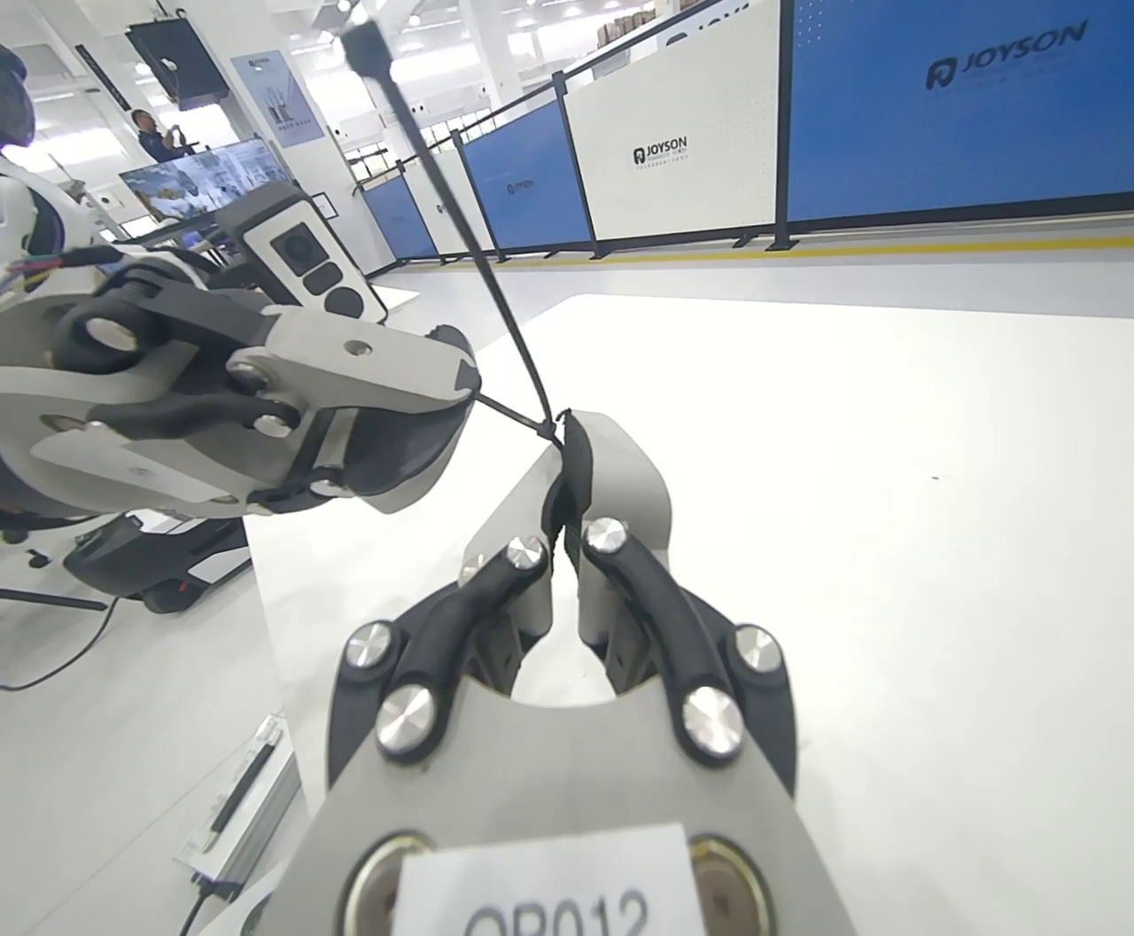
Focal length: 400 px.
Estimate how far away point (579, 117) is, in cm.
247.3
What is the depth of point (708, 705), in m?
0.059
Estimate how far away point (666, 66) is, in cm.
202.5
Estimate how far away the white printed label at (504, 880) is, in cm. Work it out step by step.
Real size ≈ 3.4 cm
Endpoints: (400, 880), (693, 880)
Size in pixels = 693 - 400 = 293 px
Depth = focal length × real size / size in pixels = 400 × 3.4 / 293 = 4.6 cm
